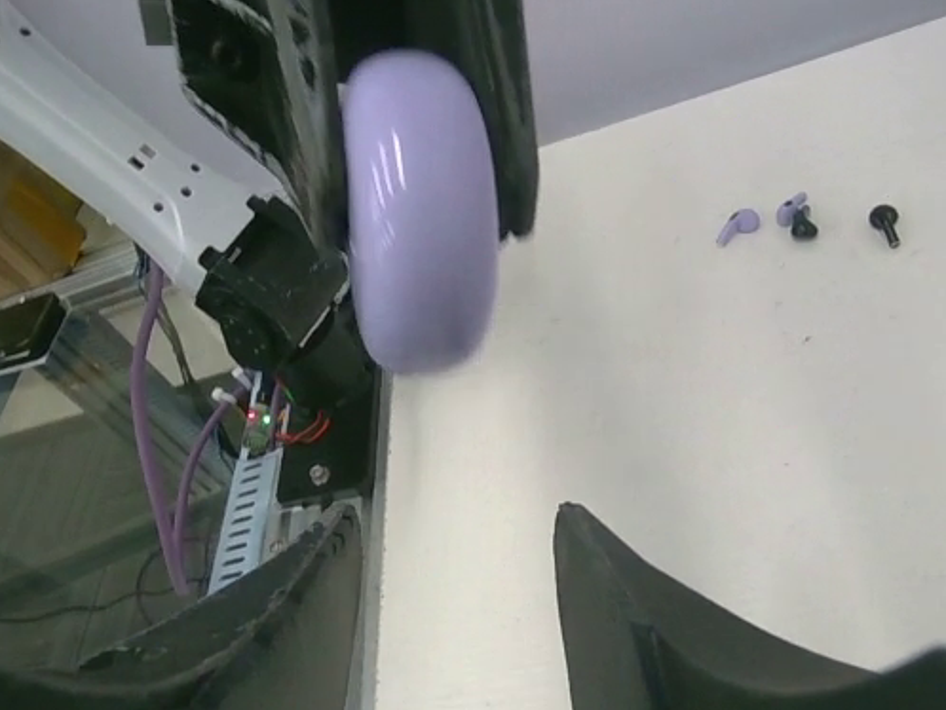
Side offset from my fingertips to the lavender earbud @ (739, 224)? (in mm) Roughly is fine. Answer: Right by 189 millimetres.
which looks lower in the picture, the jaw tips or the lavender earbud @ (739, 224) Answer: The jaw tips.
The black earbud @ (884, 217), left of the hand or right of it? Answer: Right.
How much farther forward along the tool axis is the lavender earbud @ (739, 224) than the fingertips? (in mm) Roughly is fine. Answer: 351 millimetres.
